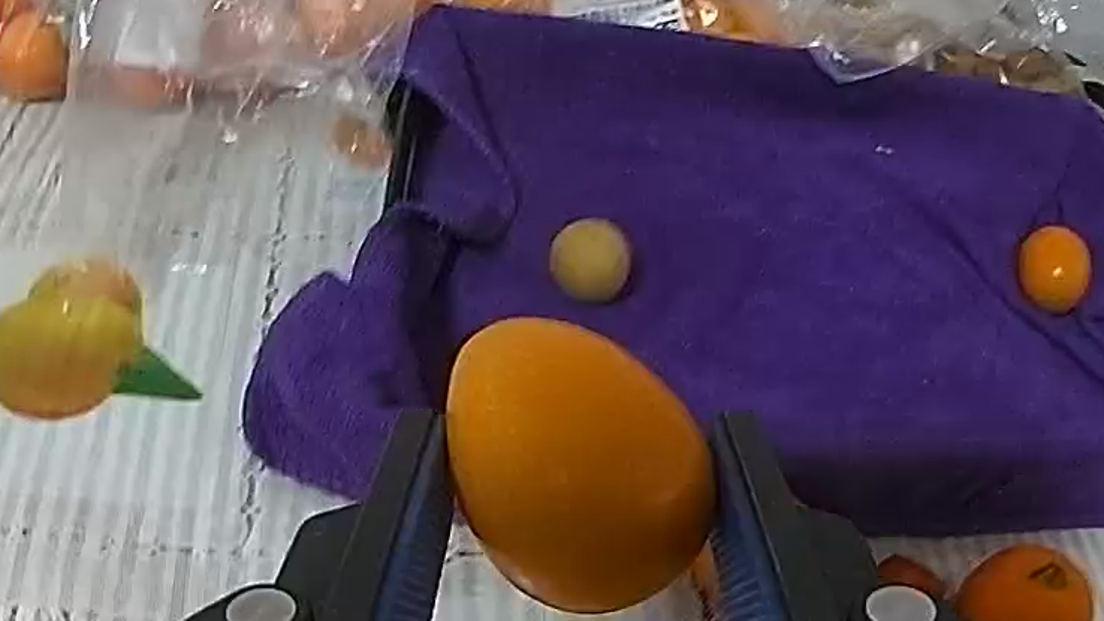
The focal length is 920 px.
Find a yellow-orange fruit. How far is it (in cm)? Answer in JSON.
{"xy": [578, 463], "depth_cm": 10.5}
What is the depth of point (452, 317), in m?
0.29
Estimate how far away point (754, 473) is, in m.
0.10
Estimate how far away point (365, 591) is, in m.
0.08
